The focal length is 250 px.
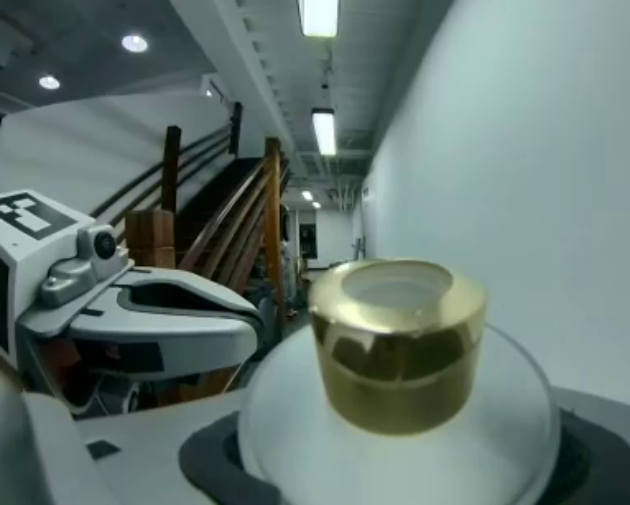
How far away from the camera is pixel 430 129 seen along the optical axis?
41.65 inches

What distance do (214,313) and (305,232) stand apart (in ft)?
16.687

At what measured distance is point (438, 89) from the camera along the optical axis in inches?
36.34

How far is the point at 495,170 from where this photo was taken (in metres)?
0.537

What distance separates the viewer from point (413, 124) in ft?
4.334

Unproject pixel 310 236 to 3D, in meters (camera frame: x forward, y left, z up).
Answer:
(5.205, 0.107, 0.335)

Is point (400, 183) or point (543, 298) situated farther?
point (400, 183)

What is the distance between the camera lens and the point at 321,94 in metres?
2.332

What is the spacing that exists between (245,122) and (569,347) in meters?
6.133

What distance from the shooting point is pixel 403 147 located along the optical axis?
158.3 cm

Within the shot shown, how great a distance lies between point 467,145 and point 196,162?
4.018 meters

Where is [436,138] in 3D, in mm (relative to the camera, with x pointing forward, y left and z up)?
(972, -517, 525)

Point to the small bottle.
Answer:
[395, 410]

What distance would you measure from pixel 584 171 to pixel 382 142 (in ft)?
7.885

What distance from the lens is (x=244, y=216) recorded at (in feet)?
7.105

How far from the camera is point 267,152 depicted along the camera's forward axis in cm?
293.1

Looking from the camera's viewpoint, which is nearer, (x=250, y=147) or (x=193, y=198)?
(x=193, y=198)
